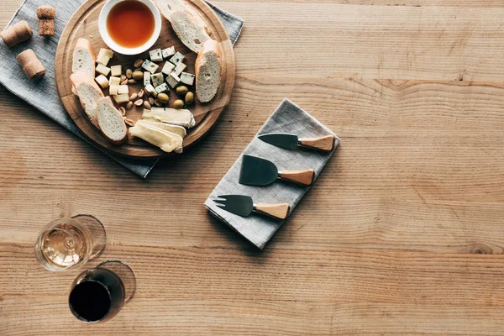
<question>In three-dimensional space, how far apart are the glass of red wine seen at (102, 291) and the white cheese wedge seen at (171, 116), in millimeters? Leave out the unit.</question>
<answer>298</answer>
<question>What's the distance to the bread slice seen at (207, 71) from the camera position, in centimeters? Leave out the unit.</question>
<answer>111.2</answer>
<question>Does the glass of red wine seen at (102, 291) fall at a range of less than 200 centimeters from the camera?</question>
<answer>yes</answer>
